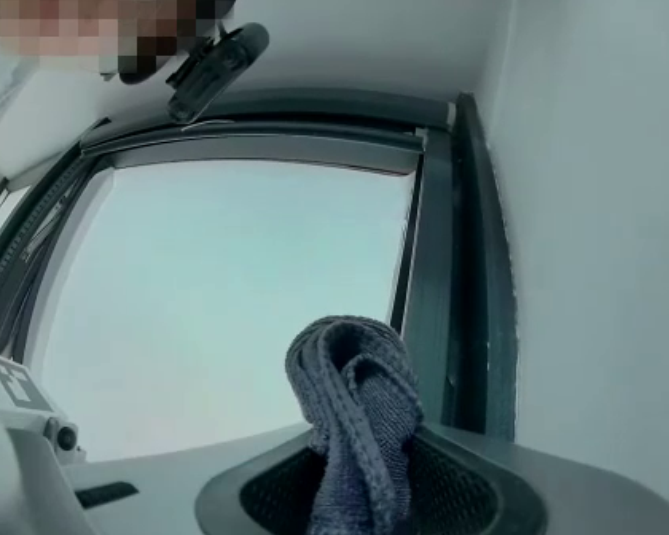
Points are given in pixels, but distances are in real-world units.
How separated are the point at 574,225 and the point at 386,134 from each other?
27.0cm

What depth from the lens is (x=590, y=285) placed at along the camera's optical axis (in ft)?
0.209

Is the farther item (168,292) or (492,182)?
(168,292)

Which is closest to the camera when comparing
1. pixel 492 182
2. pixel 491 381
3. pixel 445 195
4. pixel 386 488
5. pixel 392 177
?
pixel 386 488

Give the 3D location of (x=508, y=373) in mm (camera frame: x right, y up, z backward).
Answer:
(89, -53, -95)

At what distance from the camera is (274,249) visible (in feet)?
1.196

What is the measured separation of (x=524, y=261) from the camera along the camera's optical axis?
11.9 centimetres

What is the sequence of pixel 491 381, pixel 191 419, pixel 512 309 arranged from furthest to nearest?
1. pixel 191 419
2. pixel 512 309
3. pixel 491 381

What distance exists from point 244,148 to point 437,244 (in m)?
0.400

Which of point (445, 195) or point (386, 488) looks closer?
point (386, 488)

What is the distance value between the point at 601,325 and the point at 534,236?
76 mm

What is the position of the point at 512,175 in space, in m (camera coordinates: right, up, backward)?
(0.135, 0.079, -0.157)

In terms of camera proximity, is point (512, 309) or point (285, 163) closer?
point (512, 309)

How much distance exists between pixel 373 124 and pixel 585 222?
29.5 centimetres

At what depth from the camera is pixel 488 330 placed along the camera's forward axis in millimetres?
111

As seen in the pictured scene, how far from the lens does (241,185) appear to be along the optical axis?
42.9 centimetres

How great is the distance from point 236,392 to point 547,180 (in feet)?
1.229

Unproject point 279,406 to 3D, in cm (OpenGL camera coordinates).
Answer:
(-7.3, -16.7, -26.5)

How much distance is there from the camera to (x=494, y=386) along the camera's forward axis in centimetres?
9.3

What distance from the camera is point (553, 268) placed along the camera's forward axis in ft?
0.298

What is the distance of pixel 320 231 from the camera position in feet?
1.201

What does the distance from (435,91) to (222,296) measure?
1.505 ft

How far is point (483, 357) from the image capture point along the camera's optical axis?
0.354ft
